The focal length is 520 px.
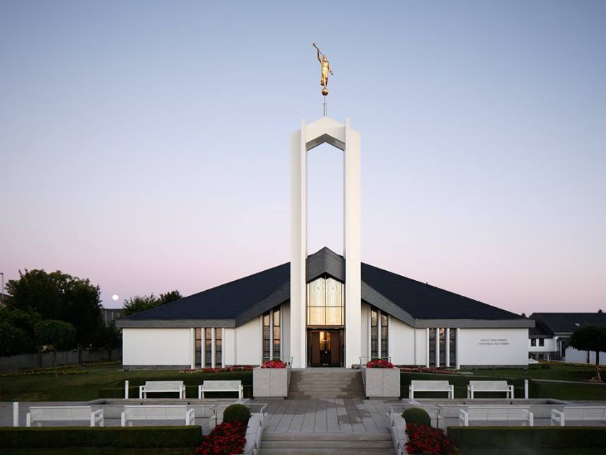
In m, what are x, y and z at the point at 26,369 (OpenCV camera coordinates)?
(-20.97, 10.77, 40.26)

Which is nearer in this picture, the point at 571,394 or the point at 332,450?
the point at 332,450

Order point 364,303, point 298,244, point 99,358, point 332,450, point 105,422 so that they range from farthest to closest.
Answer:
point 99,358
point 364,303
point 298,244
point 105,422
point 332,450

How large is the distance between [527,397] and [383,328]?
39.4ft

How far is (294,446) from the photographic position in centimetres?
1449

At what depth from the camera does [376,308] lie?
106 ft

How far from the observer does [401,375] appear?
76.8 ft

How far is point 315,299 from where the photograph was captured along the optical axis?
3069 cm

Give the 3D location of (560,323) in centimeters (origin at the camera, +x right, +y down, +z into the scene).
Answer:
(3151, 1180, 6318)

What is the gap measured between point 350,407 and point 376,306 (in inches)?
463

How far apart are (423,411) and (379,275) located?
2459 centimetres

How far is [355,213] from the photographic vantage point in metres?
27.2

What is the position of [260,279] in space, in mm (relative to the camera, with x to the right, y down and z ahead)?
(-3155, 3832, 38910)

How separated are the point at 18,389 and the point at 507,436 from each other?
23.1 metres

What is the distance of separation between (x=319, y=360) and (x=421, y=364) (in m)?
6.34

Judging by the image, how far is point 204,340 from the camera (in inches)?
1283

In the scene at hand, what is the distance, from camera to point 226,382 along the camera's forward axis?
844 inches

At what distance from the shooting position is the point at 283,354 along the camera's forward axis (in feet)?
106

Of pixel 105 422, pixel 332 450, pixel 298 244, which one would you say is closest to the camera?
pixel 332 450

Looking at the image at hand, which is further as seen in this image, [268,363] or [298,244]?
[298,244]

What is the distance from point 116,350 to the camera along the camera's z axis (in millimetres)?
60497

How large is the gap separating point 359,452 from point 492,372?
1881cm

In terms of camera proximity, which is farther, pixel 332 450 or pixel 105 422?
pixel 105 422
